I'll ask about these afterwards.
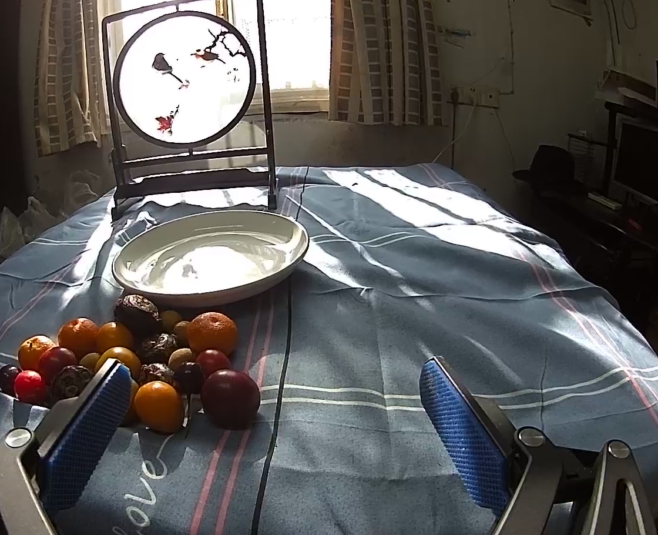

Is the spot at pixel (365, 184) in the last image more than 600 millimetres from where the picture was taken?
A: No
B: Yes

B

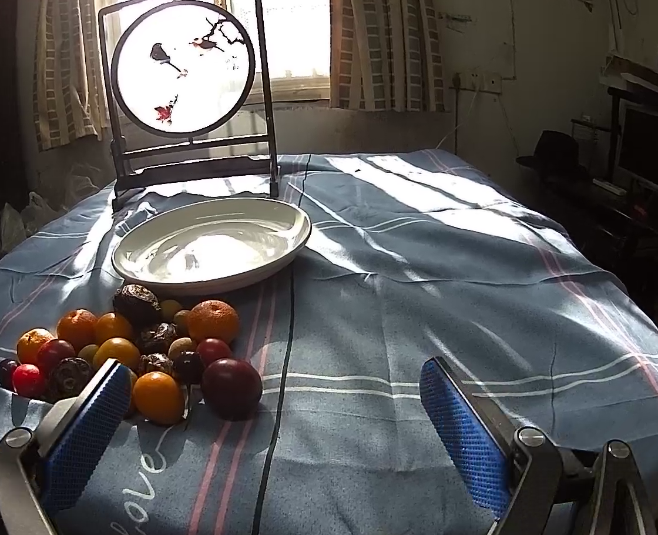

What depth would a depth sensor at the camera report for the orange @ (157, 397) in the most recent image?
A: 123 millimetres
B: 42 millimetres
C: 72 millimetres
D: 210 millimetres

D

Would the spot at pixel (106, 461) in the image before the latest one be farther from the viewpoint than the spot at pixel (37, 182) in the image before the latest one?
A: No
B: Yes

A

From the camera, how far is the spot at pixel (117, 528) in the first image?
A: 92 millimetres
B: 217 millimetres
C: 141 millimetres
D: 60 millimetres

C

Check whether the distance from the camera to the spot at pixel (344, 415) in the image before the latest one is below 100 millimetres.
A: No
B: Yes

A

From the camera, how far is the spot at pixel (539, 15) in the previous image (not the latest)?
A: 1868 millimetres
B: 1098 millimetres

B

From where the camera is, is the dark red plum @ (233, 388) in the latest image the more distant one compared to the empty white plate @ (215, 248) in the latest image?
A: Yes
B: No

B

